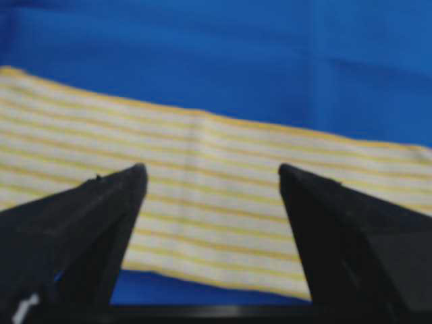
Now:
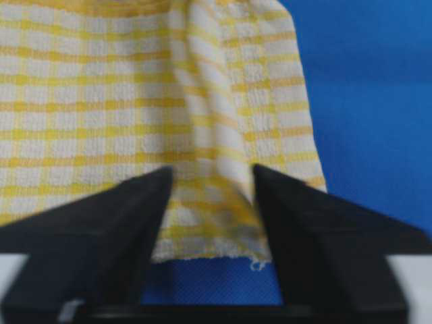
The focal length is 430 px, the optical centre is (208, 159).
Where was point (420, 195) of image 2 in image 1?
out of view
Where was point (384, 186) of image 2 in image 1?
out of view
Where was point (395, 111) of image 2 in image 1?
out of view
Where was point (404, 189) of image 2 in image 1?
out of view
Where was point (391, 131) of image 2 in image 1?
out of view
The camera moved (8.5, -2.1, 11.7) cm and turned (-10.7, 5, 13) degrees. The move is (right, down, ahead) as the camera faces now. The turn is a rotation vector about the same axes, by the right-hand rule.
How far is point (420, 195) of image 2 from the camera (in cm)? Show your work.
Same point in image 1: out of view, so can't triangulate
Estimated depth: about 19.8 cm
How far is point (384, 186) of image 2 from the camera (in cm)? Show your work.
Same point in image 1: out of view, so can't triangulate
Estimated depth: about 19.9 cm
